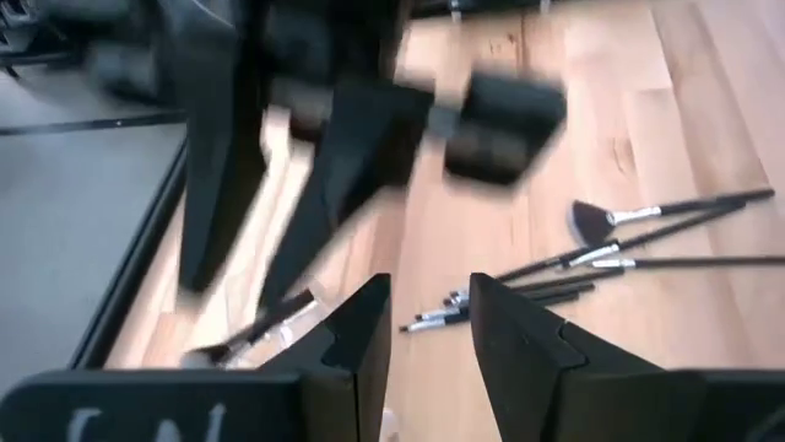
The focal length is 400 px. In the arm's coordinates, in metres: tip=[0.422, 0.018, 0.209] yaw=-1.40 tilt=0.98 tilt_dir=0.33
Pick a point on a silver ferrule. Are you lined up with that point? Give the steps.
Silver ferrule: at (617, 216)
Spot straight below the gripper: (481, 421)
Offset right in the picture ≈ 0.131 m
Offset up in the picture ≈ 0.147 m
Picture right, in the arm's axes = (cos(yaw), sin(yaw)) = (cos(-1.40), sin(-1.40)) = (0.170, -0.985)
Picture up, in the arm's axes = (-sin(yaw), cos(yaw)) = (0.985, 0.170)
Move = offset right × picture right + offset up × picture up = 0.131 × (0.170, -0.985) + 0.147 × (0.985, 0.170) = (0.167, -0.104) m
Target = tip + move = (0.422, 0.018) + (0.167, -0.104) = (0.589, -0.086) m
Distance to move = √(0.167² + (-0.104)²) = 0.197 m
Lined up (within 0.02 m)? 0.197 ≥ 0.02, so no
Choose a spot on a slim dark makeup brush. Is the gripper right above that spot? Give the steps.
Slim dark makeup brush: at (593, 221)
Spot straight below the gripper: (481, 421)
Offset right in the picture ≈ 0.110 m
Offset up in the picture ≈ 0.145 m
Picture right, in the arm's axes = (cos(yaw), sin(yaw)) = (cos(-1.40), sin(-1.40)) = (0.170, -0.985)
Picture up, in the arm's axes = (-sin(yaw), cos(yaw)) = (0.985, 0.170)
Move = offset right × picture right + offset up × picture up = 0.110 × (0.170, -0.985) + 0.145 × (0.985, 0.170) = (0.162, -0.084) m
Target = tip + move = (0.422, 0.018) + (0.162, -0.084) = (0.584, -0.066) m
Distance to move = √(0.162² + (-0.084)²) = 0.182 m
Lined up (within 0.02 m)? 0.182 ≥ 0.02, so no
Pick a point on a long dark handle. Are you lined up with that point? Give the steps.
Long dark handle: at (707, 203)
Spot straight below the gripper: (481, 421)
Offset right in the picture ≈ 0.198 m
Offset up in the picture ≈ 0.149 m
Picture right, in the arm's axes = (cos(yaw), sin(yaw)) = (cos(-1.40), sin(-1.40)) = (0.170, -0.985)
Picture up, in the arm's axes = (-sin(yaw), cos(yaw)) = (0.985, 0.170)
Move = offset right × picture right + offset up × picture up = 0.198 × (0.170, -0.985) + 0.149 × (0.985, 0.170) = (0.180, -0.170) m
Target = tip + move = (0.422, 0.018) + (0.180, -0.170) = (0.602, -0.152) m
Distance to move = √(0.180² + (-0.170)²) = 0.248 m
Lined up (within 0.02 m)? 0.248 ≥ 0.02, so no
